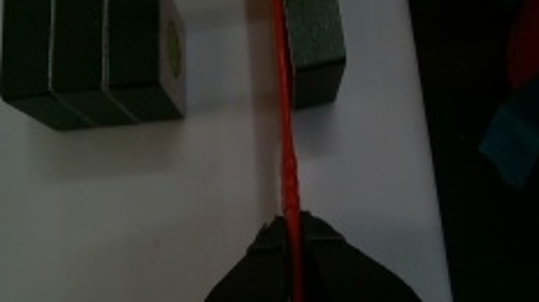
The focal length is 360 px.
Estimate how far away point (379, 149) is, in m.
0.179
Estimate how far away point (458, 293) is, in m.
0.167
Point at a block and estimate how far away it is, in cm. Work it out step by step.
Pixel: (314, 24)
Endpoints: (289, 31), (340, 27)
Apparent size = √((340 − 289)² + (31 − 27)²) = 51 px
Real size ≈ 2.0 cm
Distance = focal length × real size / apparent size = 360 × 2.0 / 51 = 14.1 cm
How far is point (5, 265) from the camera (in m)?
0.181
